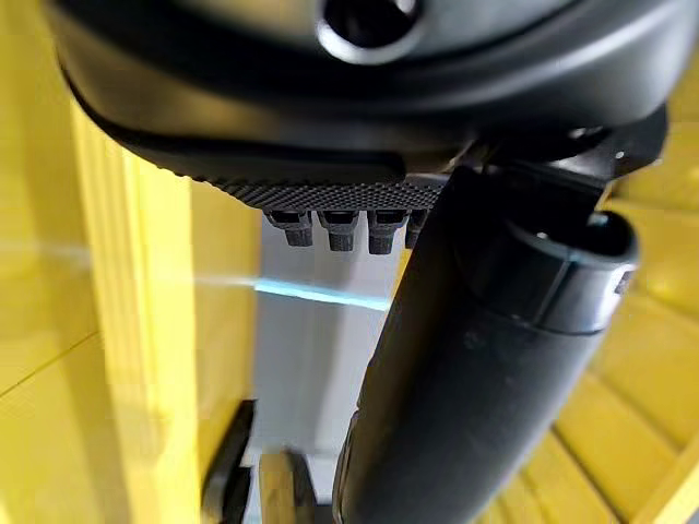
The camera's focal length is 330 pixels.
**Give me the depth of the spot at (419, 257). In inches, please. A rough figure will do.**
3 in

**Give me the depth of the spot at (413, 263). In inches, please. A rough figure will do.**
3 in

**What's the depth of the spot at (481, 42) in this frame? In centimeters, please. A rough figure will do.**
4 cm

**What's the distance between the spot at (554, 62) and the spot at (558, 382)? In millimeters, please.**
53 mm

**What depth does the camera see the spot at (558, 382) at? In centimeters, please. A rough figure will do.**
6 cm

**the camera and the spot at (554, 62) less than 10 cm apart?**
Yes

